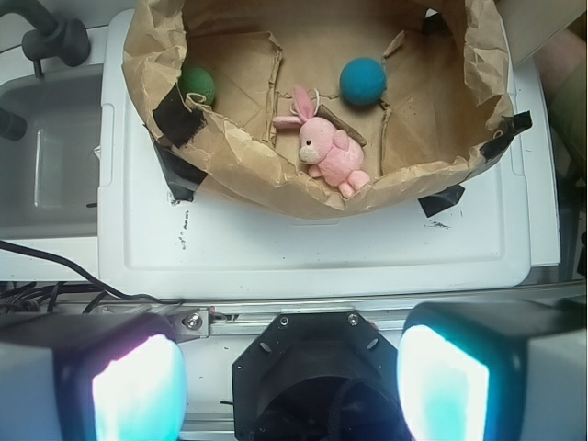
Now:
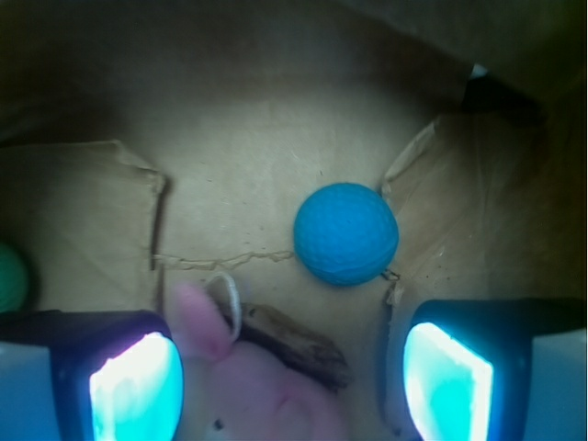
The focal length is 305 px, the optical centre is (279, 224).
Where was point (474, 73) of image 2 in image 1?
[427, 15]
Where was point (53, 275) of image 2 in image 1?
[223, 97]
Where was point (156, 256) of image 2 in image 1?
[275, 90]
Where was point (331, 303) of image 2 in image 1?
[356, 120]
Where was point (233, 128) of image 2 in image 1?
[314, 37]
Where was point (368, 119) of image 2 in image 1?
[377, 37]
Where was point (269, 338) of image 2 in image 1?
[329, 117]
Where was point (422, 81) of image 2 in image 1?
[402, 21]
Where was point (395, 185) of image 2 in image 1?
[388, 61]
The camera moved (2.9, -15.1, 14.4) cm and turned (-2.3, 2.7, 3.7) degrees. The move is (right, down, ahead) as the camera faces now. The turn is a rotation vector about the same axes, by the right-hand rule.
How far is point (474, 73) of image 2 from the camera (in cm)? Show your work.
In image 1: (427, 15)
Lens distortion: too large to triangulate
Estimated depth ≈ 12.6 cm
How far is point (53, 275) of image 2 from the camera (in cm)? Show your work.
In image 1: (223, 97)
Lens distortion: too large to triangulate
Estimated depth ≈ 13.3 cm
